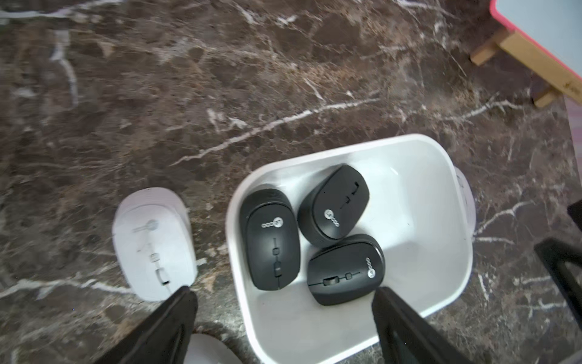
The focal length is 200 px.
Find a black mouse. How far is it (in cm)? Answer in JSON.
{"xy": [346, 269], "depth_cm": 21.3}
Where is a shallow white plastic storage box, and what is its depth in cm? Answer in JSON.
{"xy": [413, 216], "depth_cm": 26.9}
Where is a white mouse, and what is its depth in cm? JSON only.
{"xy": [152, 230], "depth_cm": 17.5}
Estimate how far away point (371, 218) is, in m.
0.26
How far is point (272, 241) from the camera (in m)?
0.19
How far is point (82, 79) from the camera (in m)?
0.20
